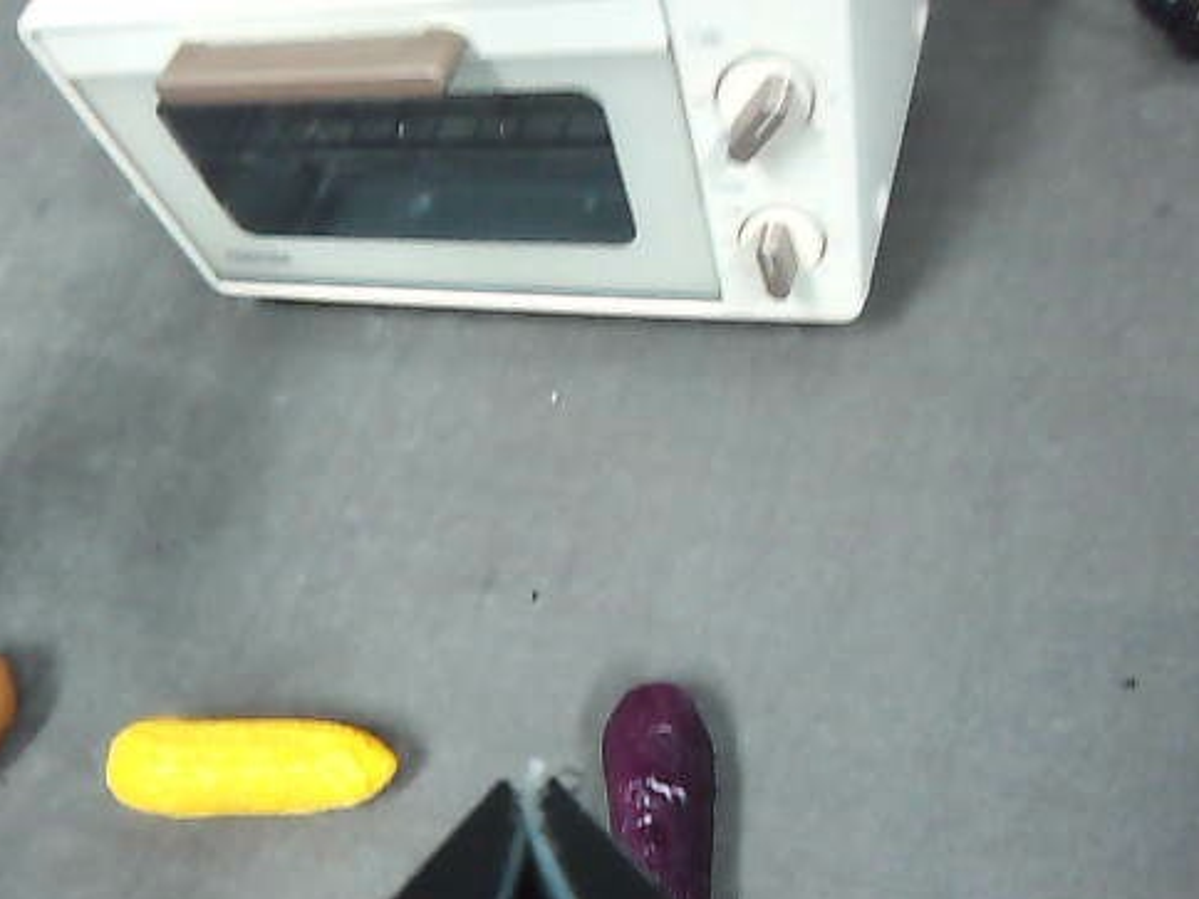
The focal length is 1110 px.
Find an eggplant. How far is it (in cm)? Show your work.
Position in the image: (662, 778)
Opposite edges: (608, 803), (714, 803)
Apparent span = 714 - 608 = 106 px
Physical span ≈ 4.1 cm
Depth = focal length × physical span / apparent span = 1110 × 4.1 / 106 = 42.9 cm
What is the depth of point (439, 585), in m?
0.538
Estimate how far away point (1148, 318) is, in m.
0.502
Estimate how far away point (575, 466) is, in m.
0.550
